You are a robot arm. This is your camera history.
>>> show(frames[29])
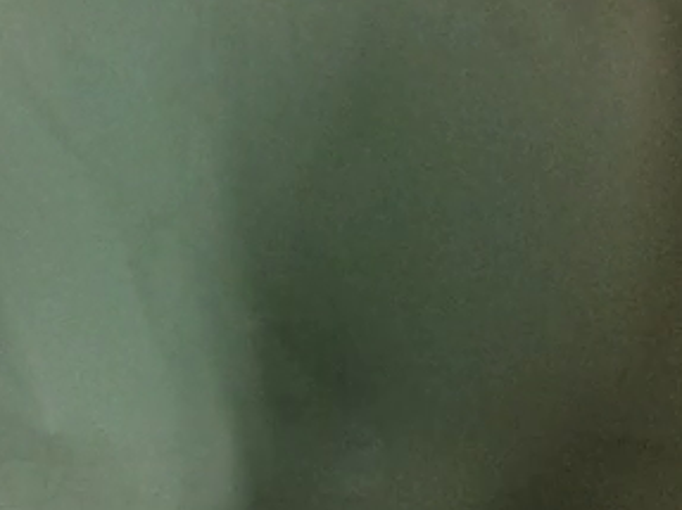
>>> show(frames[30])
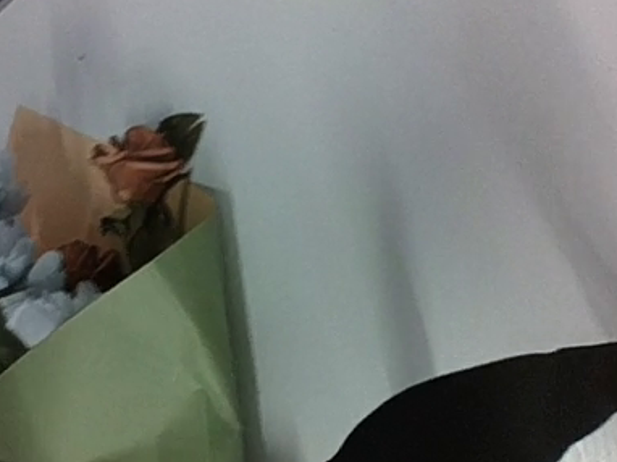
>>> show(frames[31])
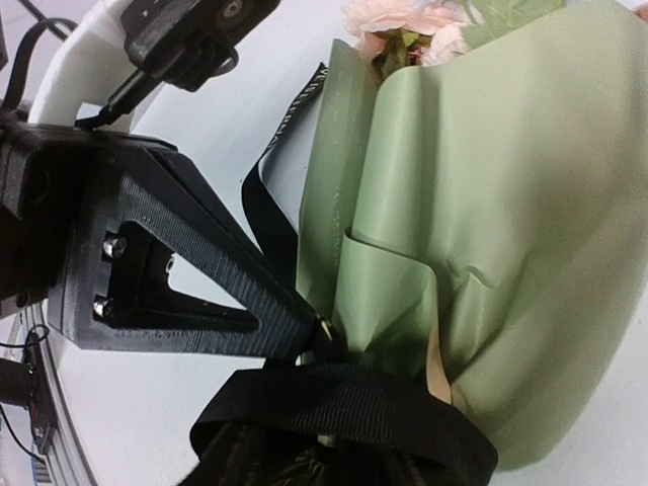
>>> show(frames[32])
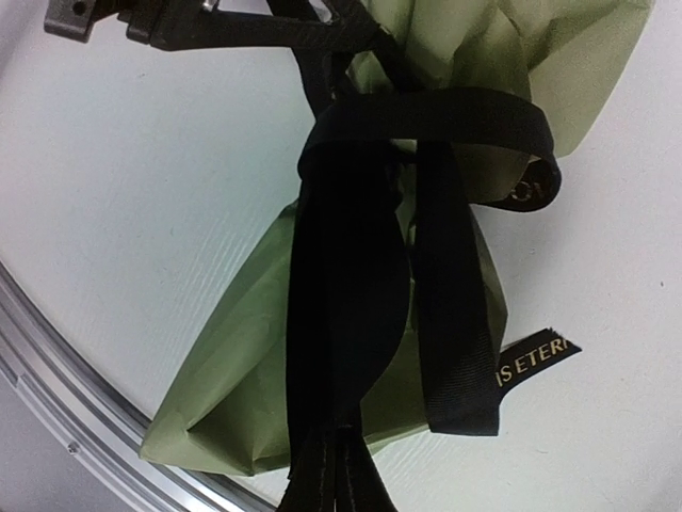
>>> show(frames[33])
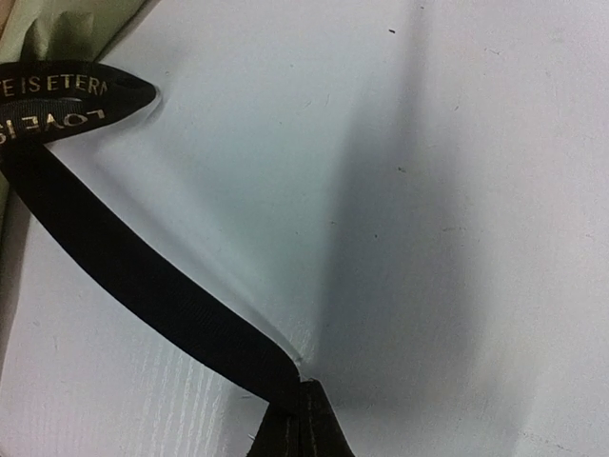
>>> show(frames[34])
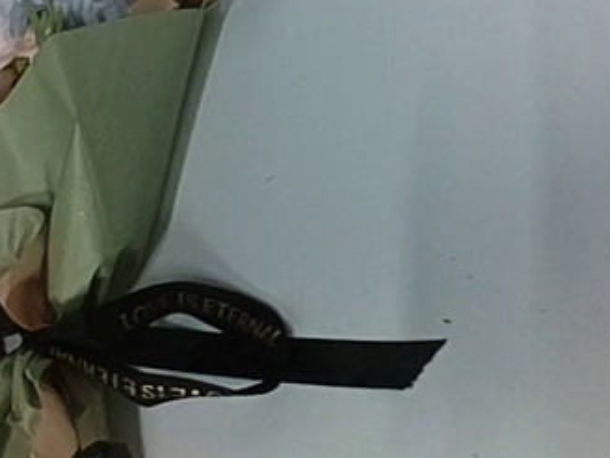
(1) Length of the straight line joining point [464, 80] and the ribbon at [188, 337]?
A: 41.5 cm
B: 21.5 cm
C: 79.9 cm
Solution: B
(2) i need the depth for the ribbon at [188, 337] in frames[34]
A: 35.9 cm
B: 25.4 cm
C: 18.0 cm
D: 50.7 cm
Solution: A
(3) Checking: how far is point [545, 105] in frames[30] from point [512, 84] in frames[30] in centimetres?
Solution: 1.7 cm
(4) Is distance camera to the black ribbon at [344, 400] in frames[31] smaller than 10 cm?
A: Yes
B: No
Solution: A
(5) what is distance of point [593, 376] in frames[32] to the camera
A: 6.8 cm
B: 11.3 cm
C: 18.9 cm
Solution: C
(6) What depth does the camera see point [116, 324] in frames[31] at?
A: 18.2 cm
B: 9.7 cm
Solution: B
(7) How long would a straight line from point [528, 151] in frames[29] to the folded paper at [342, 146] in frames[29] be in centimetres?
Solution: 2.0 cm
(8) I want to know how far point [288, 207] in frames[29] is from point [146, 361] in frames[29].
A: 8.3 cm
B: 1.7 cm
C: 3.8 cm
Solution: C
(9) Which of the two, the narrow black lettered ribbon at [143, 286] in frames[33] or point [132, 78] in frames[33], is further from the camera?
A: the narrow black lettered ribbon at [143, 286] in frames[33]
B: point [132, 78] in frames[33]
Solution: B
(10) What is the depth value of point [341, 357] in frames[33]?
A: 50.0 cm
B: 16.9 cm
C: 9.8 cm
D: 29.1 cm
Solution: C
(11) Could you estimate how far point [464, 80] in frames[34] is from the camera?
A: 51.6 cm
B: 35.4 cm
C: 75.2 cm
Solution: B
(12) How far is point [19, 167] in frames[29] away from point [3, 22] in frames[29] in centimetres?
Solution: 2.2 cm
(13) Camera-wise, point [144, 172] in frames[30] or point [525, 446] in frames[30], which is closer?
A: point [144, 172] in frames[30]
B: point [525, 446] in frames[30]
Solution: B
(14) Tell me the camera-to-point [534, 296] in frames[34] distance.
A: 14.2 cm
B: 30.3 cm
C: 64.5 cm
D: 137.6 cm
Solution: B
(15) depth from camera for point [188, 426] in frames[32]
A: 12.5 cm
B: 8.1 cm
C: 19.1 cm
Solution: A
